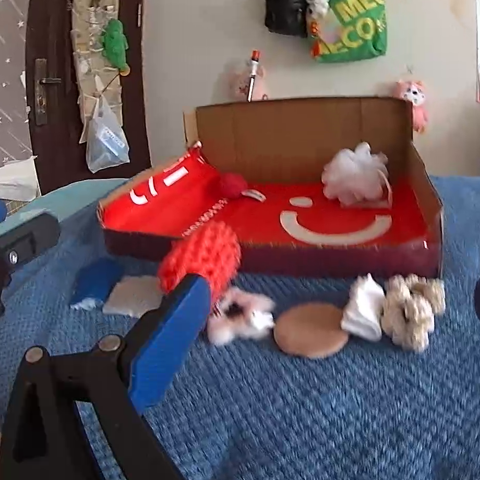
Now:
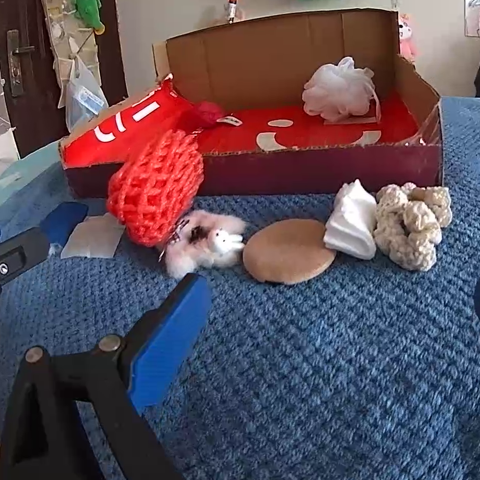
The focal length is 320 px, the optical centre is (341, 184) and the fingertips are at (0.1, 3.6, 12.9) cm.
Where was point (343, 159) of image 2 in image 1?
[358, 256]
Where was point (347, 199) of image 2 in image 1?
[361, 290]
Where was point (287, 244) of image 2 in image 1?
[310, 326]
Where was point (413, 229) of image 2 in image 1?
[412, 320]
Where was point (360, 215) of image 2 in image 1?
[370, 306]
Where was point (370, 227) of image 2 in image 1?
[378, 315]
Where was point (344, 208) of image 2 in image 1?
[358, 300]
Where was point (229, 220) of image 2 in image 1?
[261, 300]
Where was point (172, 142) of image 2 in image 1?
[216, 233]
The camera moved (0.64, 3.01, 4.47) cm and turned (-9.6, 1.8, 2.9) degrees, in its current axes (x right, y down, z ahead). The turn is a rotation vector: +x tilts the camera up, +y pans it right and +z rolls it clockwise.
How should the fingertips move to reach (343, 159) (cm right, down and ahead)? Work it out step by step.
Match in image 1: (358, 256)
Lens distortion: small
Corrected for the turn = (358, 256) rotated by (9.6, -1.8, -2.9) degrees = (350, 201)
Parallax in y = 201 - 159 = 42 px
Pixels from centre = 201 - 184 = 17 px
Depth = (focal length * move down - pixels from centre * move ahead) / parallax = (320 * 3.01 - 17 * 4.47) / 42 = (963.2 - 75.99) / 42 = 887.21 / 42 = 21.1 cm
Right of the camera = (x - centre x) * depth / focal length = (343 - 341) * 21.1 / 320 = 0.1 cm
Down from the camera = (y - centre y) * depth / focal length = (159 - 184) * 21.1 / 320 = -1.6 cm
Offset = (right, down, depth) - fingertips = (0.1, -1.6, 21.1) - (0.1, 3.6, 12.9) = (0.0, -5.2, 8.2) cm
Would closing now pinch that exact spot? no
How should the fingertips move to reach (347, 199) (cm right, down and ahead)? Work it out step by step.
Match in image 1: (361, 290)
Lens distortion: too large to triangulate
Estimated depth ~ 18.8 cm
Right of the camera = (x - centre x) * depth / focal length = (347 - 341) * 18.8 / 320 = 0.4 cm
Down from the camera = (y - centre y) * depth / focal length = (199 - 184) * 18.8 / 320 = 0.9 cm
Offset = (right, down, depth) - fingertips = (0.4, 0.9, 18.8) - (0.1, 3.6, 12.9) = (0.3, -2.7, 5.9) cm
Would closing now pinch that exact spot? no
